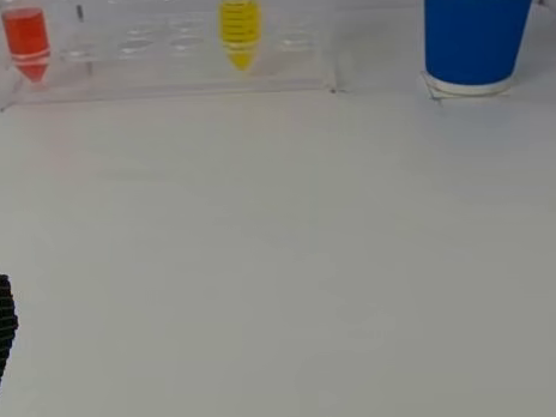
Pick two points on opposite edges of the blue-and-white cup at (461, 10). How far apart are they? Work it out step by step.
Actual size ≈ 6.4 cm
Opposite edges: (424, 10), (529, 10)
Apparent size = 529 - 424 = 105 px
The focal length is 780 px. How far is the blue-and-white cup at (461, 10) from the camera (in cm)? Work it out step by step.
Distance = focal length * actual size / apparent size = 780 * 6.4 / 105 = 47.5 cm
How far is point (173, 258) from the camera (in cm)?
38.8
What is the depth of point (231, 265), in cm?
38.0
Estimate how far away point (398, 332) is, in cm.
33.6
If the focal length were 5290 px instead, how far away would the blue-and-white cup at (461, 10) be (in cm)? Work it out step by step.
Distance = focal length * actual size / apparent size = 5290 * 6.4 / 105 = 322.4 cm
